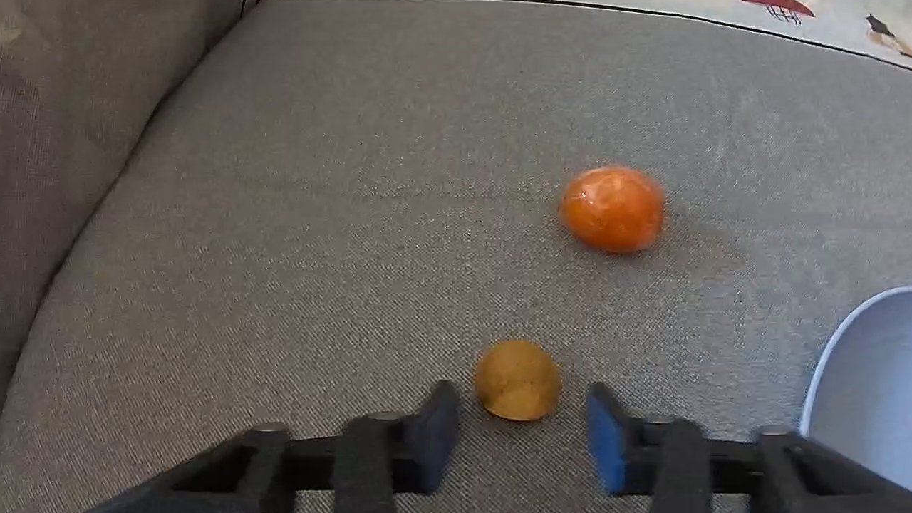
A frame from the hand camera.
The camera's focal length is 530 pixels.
between the small brown round fruit at 517,380 and the orange at 613,210, the smaller one irl is the small brown round fruit.
Horizontal move in the image needed to bring the orange at 613,210 to the light blue plate at 890,362: right.
direction to move the light blue plate at 890,362 to reach the small brown round fruit at 517,380, left or right: left
the on-screen vertical direction for getting the orange at 613,210 to the light blue plate at 890,362 is down
Vertical direction in the photo, the small brown round fruit at 517,380 to the orange at 613,210: up.
